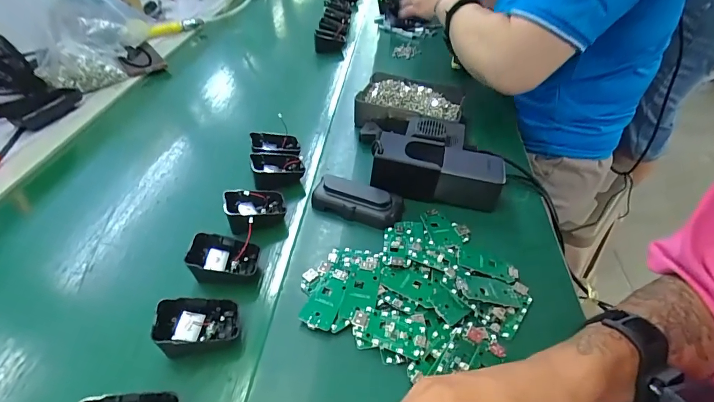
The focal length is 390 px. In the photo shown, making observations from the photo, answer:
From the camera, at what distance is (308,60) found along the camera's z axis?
908 millimetres

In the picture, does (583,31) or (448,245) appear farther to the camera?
(583,31)

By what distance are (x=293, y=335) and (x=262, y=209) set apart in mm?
169

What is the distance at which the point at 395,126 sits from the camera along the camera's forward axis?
0.582m

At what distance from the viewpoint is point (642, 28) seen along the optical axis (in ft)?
1.859

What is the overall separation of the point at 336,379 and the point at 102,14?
0.763 meters

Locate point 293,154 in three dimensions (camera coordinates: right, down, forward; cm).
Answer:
(-8.8, -6.4, 53.8)

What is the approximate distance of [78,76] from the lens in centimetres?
70.9

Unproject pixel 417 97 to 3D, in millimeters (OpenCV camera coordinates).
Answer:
(98, -166, 624)

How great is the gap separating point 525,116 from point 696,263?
0.437m

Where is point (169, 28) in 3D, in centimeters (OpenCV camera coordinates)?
(-47.8, -44.0, 99.0)

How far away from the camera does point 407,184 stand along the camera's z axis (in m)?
0.482

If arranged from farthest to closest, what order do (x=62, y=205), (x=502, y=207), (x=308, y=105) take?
(x=308, y=105) > (x=62, y=205) > (x=502, y=207)

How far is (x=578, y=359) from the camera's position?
9.30 inches

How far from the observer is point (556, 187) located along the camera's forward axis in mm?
742

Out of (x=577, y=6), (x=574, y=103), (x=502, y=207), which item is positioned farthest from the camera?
(x=574, y=103)

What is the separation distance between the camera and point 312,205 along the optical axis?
0.475 meters

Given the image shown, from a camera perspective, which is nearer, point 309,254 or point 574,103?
point 309,254

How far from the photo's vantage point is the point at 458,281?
14.76 inches

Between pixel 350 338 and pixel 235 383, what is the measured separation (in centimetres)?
10.5

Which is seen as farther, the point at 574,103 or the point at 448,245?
the point at 574,103

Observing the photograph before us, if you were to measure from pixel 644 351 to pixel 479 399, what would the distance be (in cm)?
14.3

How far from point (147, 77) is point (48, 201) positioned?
11.76 inches
